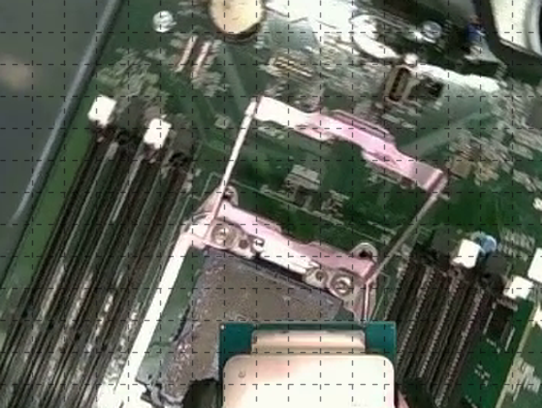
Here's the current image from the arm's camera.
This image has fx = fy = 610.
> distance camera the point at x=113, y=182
0.219 meters
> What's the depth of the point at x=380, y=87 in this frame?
0.226 meters
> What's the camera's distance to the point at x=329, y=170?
0.226 meters
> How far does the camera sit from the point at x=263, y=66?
0.225 meters
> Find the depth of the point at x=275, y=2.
0.224 meters
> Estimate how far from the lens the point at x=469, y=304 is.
0.224 meters
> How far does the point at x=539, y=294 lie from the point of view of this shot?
0.230 meters
